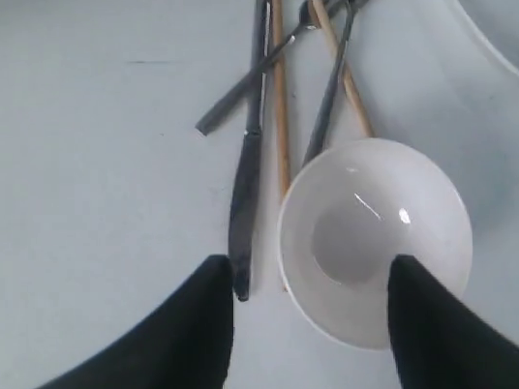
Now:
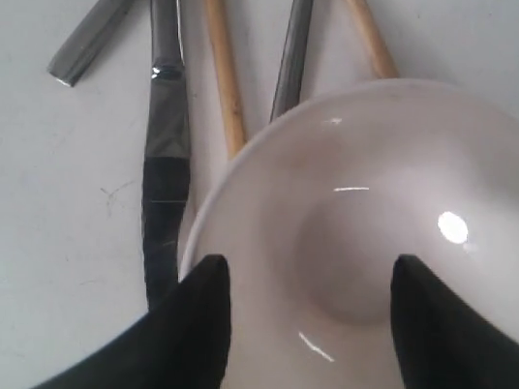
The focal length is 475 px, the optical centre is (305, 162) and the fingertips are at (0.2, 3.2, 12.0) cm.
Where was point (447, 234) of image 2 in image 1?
[403, 219]
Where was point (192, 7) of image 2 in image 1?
[269, 101]
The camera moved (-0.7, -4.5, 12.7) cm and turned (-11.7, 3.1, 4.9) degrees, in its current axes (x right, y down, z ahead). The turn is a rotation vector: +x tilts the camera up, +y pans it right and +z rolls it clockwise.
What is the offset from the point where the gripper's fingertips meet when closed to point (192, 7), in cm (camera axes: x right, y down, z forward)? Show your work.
Same point in image 1: (269, 101)
Lens distortion: small
Corrected for the turn = (269, 101) rotated by (11.7, -3.1, -4.9) degrees = (231, 2)
Disparity in x = 231 - 192 = 39 px
Pixels from centre = 231 - 305 = -74 px
Depth = (focal length · move right - pixels from centre · move ahead) / disparity = (475 · (-0.7) - (-74) · 12.7) / 39 = (-332.5 - (-939.8)) / 39 = 607.3 / 39 = 15.6 cm
Right of the camera = (x - centre x) · depth / focal length = (192 - 305) · 15.6 / 475 = -3.7 cm
Down from the camera = (y - centre y) · depth / focal length = (7 - 162) · 15.6 / 475 = -5.1 cm
Offset = (right, down, depth) - fingertips = (-3.7, -5.1, 15.6) - (0.2, 3.2, 12.0) = (-3.9, -8.3, 3.6) cm
Is that point where the fingertips would close? no
